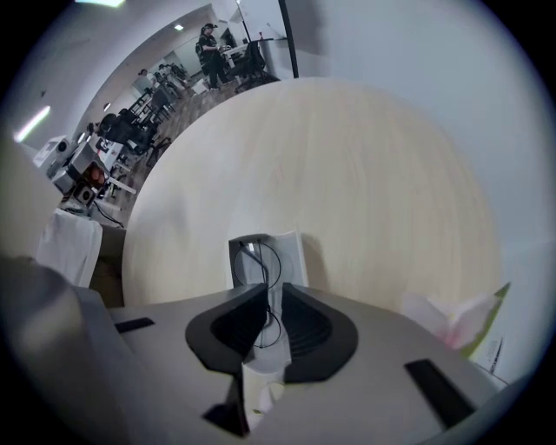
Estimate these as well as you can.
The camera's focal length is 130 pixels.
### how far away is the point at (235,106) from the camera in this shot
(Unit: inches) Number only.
10.0

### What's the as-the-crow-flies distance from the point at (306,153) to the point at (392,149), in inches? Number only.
6.1

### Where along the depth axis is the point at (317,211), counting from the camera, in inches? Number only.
6.8

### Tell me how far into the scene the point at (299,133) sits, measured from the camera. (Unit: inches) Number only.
8.0

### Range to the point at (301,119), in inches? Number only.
8.3

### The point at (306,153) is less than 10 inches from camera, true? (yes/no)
Yes.

